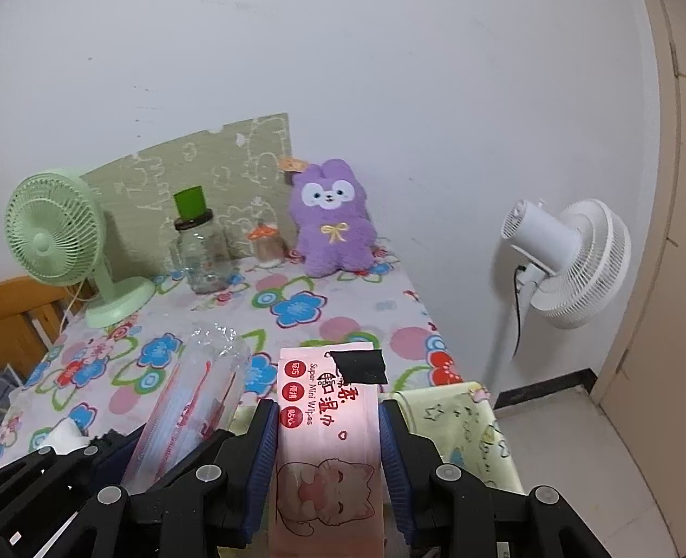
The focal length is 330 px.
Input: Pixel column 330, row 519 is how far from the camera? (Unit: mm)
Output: Roughly 92 millimeters from the viewpoint.
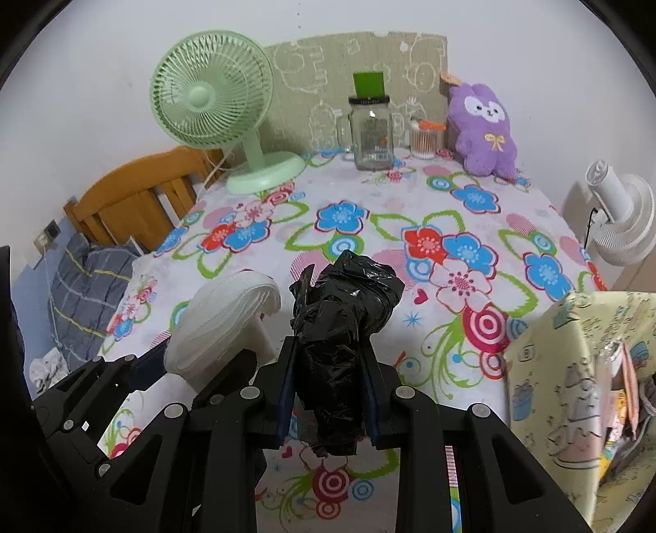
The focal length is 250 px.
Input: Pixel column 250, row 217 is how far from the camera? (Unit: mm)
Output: Roughly 384 millimeters from the viewpoint.
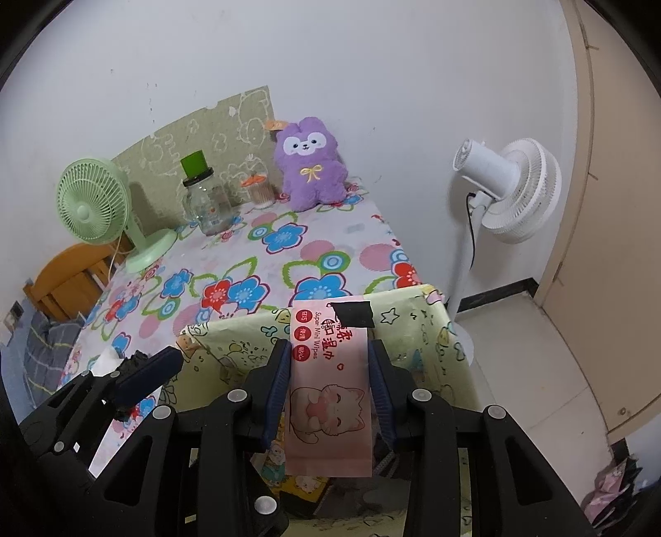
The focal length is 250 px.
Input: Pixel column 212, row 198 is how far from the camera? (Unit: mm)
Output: Roughly 480 millimeters from the viewpoint.
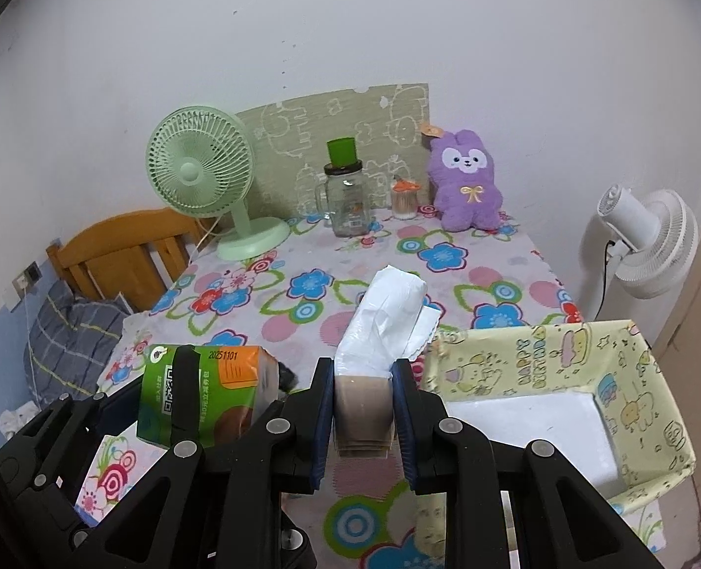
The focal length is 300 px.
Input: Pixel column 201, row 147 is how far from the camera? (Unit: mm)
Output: Roughly 423 millimeters from the viewpoint.
